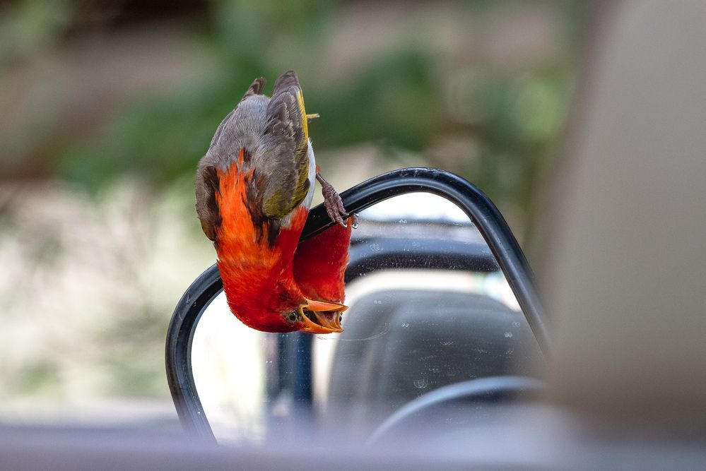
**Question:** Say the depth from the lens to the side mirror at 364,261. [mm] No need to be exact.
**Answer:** ~528 mm

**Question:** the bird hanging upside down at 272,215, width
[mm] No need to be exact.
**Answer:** ~68 mm

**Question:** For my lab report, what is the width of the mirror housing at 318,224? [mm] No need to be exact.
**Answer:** ~168 mm

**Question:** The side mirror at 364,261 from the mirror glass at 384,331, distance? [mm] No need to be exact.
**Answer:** ~37 mm

